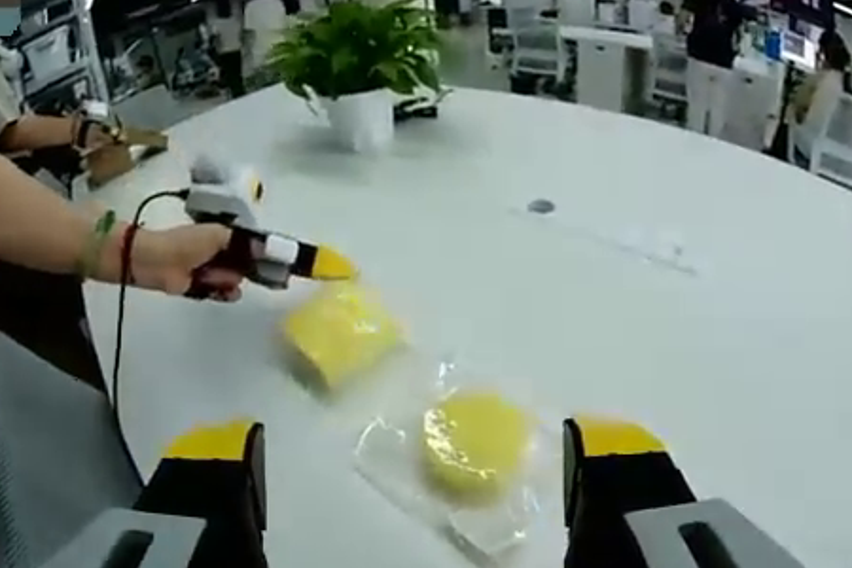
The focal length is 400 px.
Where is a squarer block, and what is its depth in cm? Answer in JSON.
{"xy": [337, 330], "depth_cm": 36.2}
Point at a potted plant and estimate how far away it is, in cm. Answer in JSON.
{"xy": [358, 50], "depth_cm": 70.3}
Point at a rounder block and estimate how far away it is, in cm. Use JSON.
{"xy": [474, 438], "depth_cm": 26.0}
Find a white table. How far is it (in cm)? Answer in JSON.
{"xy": [714, 353], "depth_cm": 31.4}
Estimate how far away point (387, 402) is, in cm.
33.7
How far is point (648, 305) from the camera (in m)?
0.385
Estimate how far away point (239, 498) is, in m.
0.067
